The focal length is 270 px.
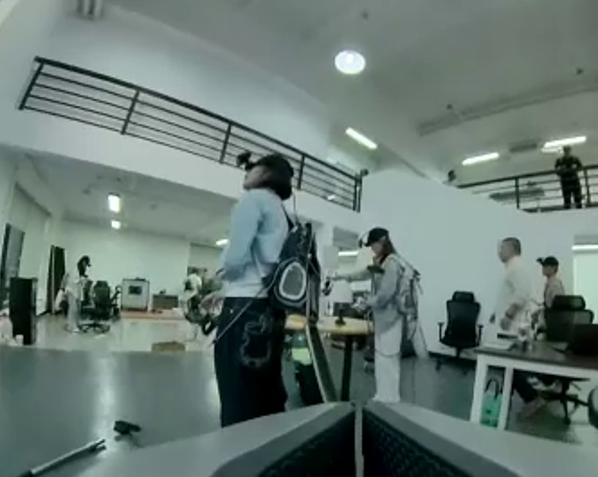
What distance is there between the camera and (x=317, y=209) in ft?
15.452

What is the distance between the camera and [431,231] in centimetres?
394.3

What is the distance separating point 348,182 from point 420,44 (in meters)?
2.917

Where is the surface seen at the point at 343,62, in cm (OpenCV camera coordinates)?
(62.9, -298.5, 419.7)

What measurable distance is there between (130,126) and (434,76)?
5.192 metres

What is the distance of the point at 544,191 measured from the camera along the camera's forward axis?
12.292 feet

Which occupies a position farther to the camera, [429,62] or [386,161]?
[386,161]

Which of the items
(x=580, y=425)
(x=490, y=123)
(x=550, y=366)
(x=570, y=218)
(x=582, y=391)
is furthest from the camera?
(x=490, y=123)

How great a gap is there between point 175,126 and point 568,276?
580.0 cm

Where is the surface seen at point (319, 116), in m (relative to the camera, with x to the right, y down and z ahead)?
(0.339, -2.361, 5.094)

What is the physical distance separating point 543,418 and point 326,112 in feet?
18.750

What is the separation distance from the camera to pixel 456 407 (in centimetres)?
186.4

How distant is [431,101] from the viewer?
5.187 m

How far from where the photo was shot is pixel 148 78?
338.0cm

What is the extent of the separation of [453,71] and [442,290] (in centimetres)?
420.4

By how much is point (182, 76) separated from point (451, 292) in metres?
5.028

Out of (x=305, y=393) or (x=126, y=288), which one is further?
(x=126, y=288)

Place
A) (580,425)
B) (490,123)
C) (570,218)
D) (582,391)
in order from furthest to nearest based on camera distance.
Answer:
(490,123) > (570,218) > (582,391) > (580,425)

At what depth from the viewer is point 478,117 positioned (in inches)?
198.71

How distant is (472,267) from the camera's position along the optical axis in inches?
133.64

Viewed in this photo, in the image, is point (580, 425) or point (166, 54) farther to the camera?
point (166, 54)

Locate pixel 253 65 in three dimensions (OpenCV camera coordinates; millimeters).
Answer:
(-829, -2825, 4219)

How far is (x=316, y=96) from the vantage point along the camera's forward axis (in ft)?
15.674
